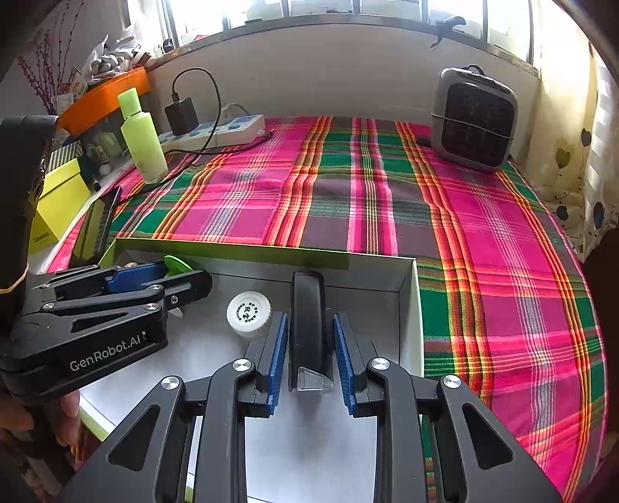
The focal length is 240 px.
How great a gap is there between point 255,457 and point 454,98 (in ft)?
1.232

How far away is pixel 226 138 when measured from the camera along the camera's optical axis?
1.063 feet

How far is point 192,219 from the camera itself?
0.220 metres

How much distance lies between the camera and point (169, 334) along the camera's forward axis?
0.144 meters

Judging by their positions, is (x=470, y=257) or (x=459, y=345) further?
(x=470, y=257)

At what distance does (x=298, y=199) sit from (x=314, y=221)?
36 mm

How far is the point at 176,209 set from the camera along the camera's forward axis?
236mm

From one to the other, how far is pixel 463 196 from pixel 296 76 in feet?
1.323

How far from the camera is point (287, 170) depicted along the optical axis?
0.259 metres

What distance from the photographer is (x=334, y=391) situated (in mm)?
116

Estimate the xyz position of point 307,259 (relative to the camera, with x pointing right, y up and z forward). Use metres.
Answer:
(0.000, 0.000, 0.139)

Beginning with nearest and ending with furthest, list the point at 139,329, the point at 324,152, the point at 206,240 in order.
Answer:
the point at 139,329, the point at 206,240, the point at 324,152

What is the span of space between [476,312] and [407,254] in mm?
70

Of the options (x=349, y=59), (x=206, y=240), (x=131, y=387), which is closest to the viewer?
(x=131, y=387)

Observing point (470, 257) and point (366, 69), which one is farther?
point (366, 69)

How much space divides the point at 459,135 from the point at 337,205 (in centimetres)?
19.5

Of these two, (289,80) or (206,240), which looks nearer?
(206,240)

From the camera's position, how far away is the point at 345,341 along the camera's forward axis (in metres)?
0.092

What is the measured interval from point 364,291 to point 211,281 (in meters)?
0.103

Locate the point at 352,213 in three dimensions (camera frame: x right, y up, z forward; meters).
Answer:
(0.039, 0.041, 0.205)

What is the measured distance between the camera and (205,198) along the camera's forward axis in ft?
0.797

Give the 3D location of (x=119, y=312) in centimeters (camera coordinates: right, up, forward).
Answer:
(-7.6, -2.1, 7.2)

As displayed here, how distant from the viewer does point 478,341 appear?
121 millimetres
